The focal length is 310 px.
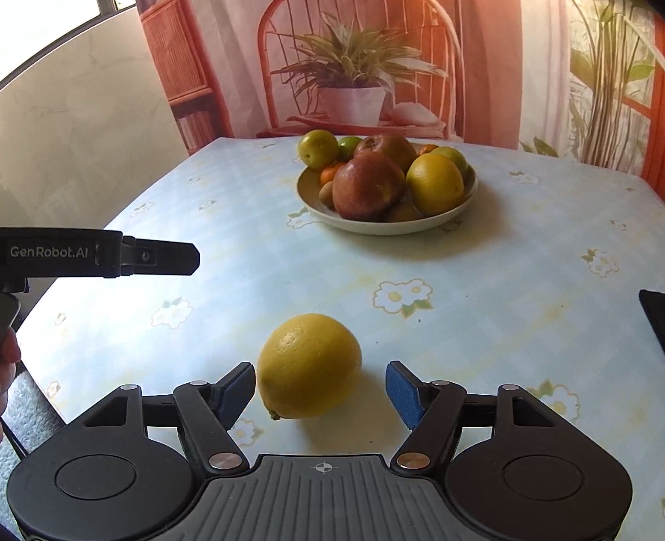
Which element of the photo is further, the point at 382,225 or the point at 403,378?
the point at 382,225

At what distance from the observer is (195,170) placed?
52.2cm

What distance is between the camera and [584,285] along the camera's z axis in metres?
0.21

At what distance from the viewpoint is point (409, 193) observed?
11.20 inches

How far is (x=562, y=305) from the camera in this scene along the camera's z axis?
0.667 ft

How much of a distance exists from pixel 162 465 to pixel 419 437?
0.183 feet

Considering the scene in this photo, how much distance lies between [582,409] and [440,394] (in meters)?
0.15

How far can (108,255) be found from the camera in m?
0.11

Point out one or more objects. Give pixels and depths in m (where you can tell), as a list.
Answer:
- beige bowl [318,212]
- loose yellow citrus [308,365]: 0.128 m
- black glove [662,327]

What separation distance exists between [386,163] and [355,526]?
26.6 centimetres

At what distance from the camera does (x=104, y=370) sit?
0.22 metres

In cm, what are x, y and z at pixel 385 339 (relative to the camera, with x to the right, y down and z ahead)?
(3.6, 4.7, 21.2)

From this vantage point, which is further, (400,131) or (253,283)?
(400,131)

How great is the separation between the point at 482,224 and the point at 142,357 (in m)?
0.33

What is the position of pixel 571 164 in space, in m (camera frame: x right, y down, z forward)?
(0.374, -0.174, 0.377)

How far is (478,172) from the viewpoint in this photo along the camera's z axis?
1.201ft

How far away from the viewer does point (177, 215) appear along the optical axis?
401 millimetres

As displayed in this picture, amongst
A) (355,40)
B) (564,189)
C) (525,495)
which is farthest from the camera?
(355,40)
